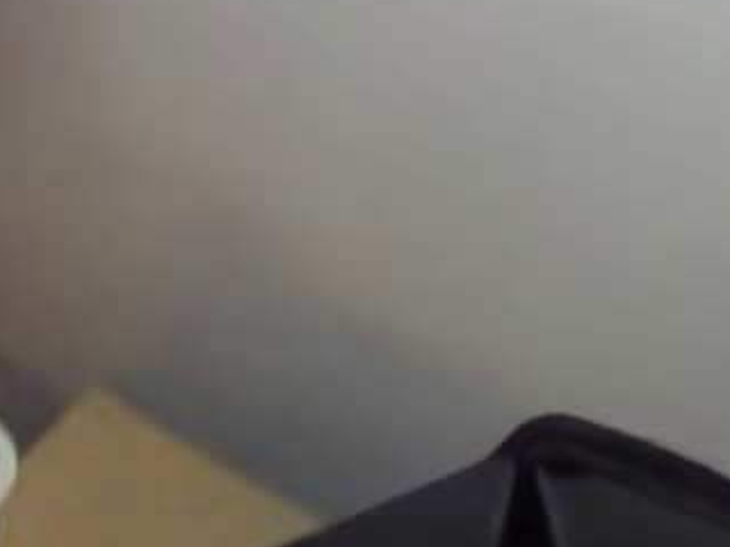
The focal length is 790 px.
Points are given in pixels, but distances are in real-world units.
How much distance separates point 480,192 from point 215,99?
0.885 ft

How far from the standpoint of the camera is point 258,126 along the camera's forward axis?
2.396 feet

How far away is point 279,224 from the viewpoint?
755mm

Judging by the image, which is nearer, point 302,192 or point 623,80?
point 623,80

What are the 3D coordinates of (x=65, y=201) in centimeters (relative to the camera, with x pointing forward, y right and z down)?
(83.0, -33.6, -7.7)

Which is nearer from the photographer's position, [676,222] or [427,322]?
[676,222]

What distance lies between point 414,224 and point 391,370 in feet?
0.494

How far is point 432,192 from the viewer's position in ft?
2.293

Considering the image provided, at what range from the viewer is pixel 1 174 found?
851 mm

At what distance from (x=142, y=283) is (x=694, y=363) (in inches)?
22.32

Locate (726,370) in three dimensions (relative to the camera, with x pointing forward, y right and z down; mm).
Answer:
(667, 330, 91)

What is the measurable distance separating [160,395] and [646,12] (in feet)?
2.099

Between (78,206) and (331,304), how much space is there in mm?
309

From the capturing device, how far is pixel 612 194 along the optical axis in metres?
0.651

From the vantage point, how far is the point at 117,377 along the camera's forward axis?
2.876ft

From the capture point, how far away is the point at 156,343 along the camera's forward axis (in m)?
0.844

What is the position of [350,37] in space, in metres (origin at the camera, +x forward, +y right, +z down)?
(0.678, -0.018, -0.208)

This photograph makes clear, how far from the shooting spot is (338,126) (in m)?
0.706

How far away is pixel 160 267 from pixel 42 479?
10.96 inches

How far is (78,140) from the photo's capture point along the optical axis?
2.630 ft

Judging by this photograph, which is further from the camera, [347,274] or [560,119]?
[347,274]
